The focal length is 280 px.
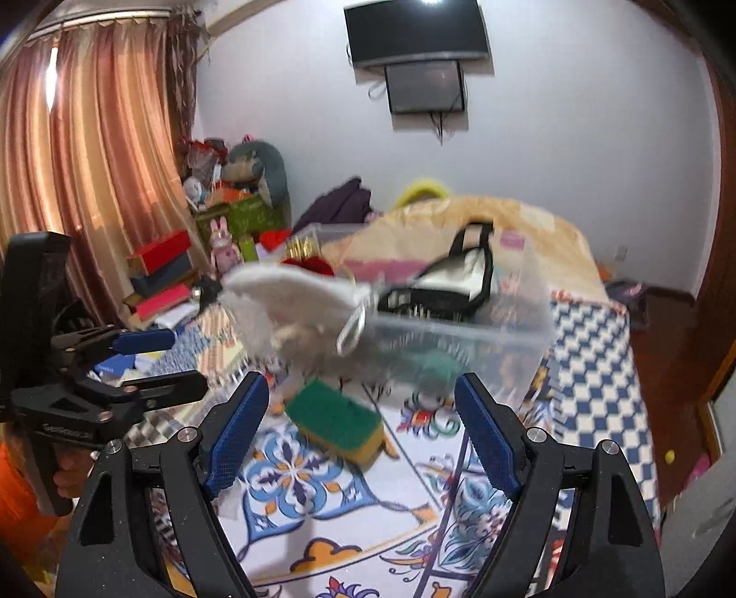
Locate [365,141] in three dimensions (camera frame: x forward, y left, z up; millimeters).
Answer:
(1449, -31, 944)

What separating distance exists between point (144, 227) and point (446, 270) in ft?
6.206

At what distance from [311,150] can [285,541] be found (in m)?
1.851

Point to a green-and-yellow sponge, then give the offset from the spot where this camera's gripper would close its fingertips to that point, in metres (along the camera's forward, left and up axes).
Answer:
(335, 423), offset (0.036, 0.016, -0.037)

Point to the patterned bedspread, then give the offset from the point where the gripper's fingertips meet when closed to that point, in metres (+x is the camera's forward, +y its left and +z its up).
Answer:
(295, 473), offset (0.036, 0.045, -0.078)

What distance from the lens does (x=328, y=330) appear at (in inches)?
7.88

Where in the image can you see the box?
(460,322)

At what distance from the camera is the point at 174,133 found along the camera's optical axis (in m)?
1.460

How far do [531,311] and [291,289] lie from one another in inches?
7.03

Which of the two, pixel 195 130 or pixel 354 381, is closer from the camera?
pixel 354 381

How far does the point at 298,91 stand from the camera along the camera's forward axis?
4.493ft

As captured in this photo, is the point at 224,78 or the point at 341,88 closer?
the point at 341,88

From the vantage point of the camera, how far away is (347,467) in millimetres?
166

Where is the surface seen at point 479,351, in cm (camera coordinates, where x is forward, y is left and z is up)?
(15.5, -7.0, -2.7)

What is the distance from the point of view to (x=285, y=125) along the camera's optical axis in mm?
1530

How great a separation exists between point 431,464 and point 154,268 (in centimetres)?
118.9

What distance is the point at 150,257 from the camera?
897mm

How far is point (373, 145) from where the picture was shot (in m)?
1.450

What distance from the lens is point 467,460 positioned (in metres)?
0.154

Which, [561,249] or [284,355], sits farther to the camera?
[561,249]
